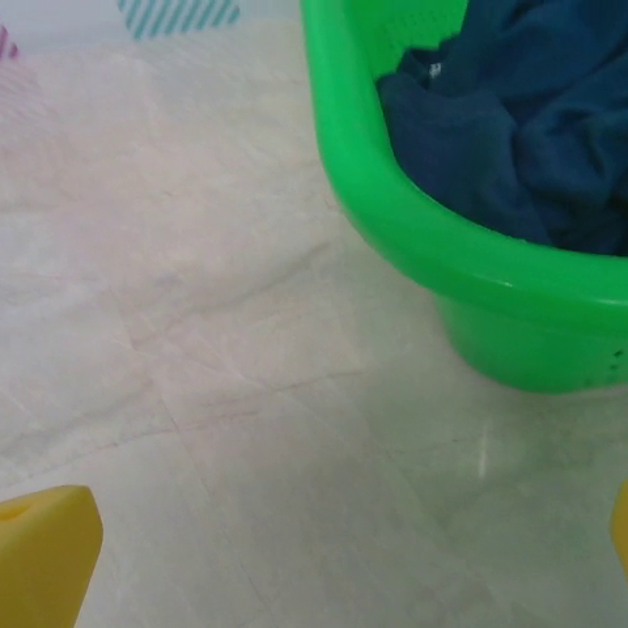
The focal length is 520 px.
[request] Is the fingertip distance to the navy cloth at x=548, y=130 shorter than 70 millimetres? Answer yes or no.
[reply] No.
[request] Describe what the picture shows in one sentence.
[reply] A green plastic basket holding dark blue fabric sits on a pale, marble-look floor, with yellow gripper tips at the lower edges.
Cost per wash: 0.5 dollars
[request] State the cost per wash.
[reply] The cost per wash is 0.5 dollars.
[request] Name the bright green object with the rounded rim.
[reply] A plastic laundry basket
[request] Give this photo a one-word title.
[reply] Laundry
